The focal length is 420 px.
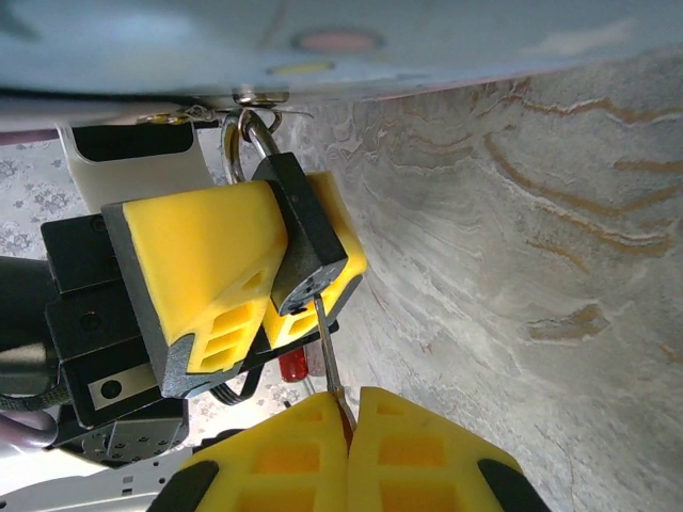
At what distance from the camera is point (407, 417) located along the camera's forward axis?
77 millimetres

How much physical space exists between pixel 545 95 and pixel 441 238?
0.204ft

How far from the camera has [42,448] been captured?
0.24 meters

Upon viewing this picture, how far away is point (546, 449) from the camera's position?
102mm

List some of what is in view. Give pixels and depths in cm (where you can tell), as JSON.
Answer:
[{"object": "padlock", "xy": [307, 240], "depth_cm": 8.7}, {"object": "key", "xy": [328, 347]}, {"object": "desk", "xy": [534, 267], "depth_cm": 9.6}]

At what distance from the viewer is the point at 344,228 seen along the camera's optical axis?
10.0 cm

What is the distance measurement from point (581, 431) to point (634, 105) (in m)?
0.07

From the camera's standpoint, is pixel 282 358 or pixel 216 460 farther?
pixel 282 358

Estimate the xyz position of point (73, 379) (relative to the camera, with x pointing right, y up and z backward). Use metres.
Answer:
(-0.087, -0.040, -0.133)

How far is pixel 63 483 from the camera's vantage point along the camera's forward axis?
0.36m

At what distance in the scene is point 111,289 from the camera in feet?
0.46

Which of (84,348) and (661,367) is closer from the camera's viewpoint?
(661,367)

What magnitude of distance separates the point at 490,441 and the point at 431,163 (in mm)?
90

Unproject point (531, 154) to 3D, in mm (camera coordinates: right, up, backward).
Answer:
(42, 23, -91)

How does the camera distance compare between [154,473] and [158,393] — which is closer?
[158,393]

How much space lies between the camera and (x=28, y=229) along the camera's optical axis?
662 millimetres

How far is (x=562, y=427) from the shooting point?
3.74 inches

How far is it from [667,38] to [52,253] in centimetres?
16.0
